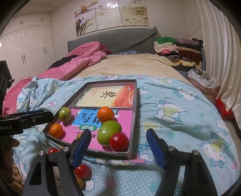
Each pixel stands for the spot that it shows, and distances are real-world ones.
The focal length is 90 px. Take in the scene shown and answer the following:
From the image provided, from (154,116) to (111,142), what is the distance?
0.120 metres

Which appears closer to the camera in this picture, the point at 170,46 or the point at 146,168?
the point at 146,168

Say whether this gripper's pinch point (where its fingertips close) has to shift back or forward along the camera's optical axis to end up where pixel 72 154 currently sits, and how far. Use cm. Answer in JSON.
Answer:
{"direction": "back", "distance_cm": 6.4}

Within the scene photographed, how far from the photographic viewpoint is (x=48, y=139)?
16.8 cm

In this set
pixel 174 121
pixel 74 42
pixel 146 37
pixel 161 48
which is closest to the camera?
pixel 174 121

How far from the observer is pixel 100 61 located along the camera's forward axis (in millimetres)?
1125

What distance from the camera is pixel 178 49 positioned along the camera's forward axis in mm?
1073

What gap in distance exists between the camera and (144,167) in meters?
0.125

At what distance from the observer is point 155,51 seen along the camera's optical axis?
5.161 feet

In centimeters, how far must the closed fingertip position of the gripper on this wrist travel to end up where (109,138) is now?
3.3

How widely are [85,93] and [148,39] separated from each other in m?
1.860

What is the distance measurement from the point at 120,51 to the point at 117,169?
6.551ft

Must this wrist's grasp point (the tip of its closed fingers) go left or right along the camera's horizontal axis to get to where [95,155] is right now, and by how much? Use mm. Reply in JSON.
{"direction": "left", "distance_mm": 43}

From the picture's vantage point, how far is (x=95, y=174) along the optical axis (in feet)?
0.426

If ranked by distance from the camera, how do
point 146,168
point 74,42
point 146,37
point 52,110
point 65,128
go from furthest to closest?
point 74,42 → point 146,37 → point 52,110 → point 65,128 → point 146,168

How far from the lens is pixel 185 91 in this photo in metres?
0.281

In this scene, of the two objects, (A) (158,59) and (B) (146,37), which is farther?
(B) (146,37)

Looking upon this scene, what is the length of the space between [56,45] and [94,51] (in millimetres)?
1719

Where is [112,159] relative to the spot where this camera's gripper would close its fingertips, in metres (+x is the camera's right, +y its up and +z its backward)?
(-0.013, -0.052, -0.003)

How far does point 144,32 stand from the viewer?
1405 mm

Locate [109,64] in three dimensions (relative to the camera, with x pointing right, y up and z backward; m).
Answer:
(-0.103, 0.412, -0.855)

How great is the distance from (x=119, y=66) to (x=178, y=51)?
46.23 inches

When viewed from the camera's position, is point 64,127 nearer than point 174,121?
No

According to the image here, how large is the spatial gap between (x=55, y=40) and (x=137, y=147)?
10.437 ft

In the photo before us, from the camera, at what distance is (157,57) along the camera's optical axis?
0.973m

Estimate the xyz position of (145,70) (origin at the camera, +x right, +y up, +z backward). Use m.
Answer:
(0.180, 0.246, -0.590)

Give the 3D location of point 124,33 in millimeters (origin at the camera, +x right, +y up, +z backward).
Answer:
(90, 1498, -1499)
